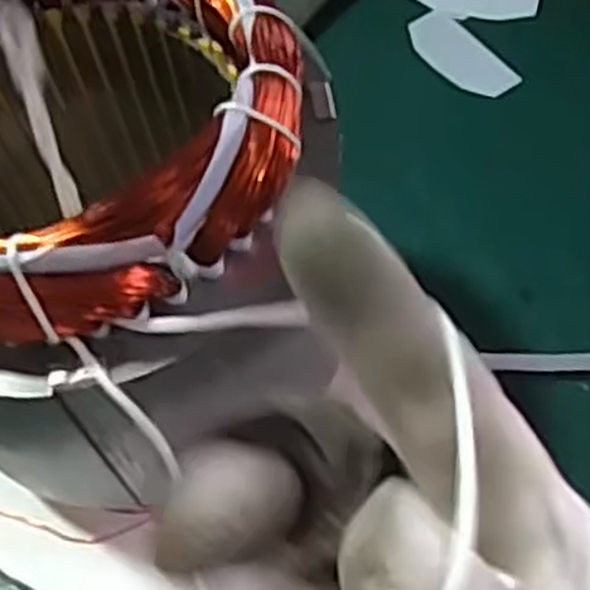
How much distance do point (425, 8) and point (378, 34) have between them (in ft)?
0.106

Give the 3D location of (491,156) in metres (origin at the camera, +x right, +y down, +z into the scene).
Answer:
(0.096, -0.067, 0.439)

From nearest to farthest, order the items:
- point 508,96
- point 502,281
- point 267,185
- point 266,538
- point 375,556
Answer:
point 375,556 → point 266,538 → point 267,185 → point 502,281 → point 508,96

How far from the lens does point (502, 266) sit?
16.11 inches

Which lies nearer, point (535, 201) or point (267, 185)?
point (267, 185)

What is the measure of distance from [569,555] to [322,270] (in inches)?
2.83

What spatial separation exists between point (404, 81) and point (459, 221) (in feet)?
0.298

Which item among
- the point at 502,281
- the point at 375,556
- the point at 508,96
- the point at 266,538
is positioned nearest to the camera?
the point at 375,556

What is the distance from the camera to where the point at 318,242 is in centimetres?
15.6

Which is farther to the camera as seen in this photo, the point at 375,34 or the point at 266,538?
the point at 375,34

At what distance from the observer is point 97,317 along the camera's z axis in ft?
0.784

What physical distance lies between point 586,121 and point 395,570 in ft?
1.167

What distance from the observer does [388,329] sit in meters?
0.161

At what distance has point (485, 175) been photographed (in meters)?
0.435

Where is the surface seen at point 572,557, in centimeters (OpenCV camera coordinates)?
(5.2, 4.9, 17.4)

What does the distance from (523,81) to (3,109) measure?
268mm

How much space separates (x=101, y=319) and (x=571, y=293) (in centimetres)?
23.2

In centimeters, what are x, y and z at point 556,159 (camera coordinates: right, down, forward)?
(12.6, -6.5, 43.4)

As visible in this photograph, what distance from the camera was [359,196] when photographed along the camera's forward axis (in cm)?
43.3

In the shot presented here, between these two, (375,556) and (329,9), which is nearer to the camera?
(375,556)

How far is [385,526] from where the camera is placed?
5.34 inches

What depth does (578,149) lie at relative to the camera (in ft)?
1.425

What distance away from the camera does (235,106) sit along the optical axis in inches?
9.18
